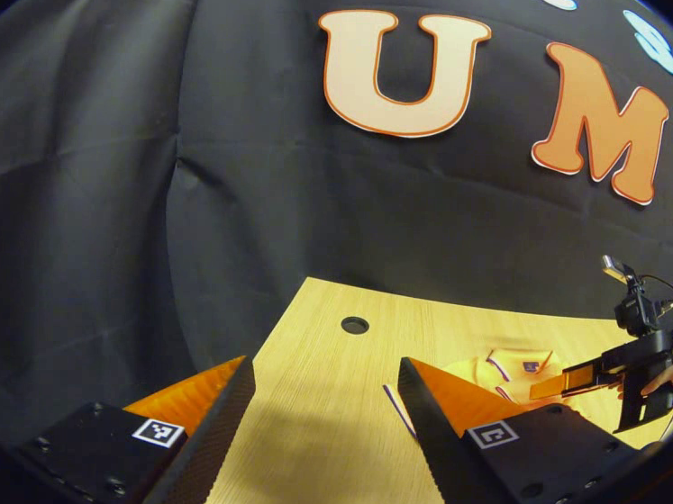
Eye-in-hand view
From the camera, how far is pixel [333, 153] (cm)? 57.4 cm
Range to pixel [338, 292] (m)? 0.668 m
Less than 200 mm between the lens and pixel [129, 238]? nope
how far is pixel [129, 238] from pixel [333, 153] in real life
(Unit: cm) 46.5 cm
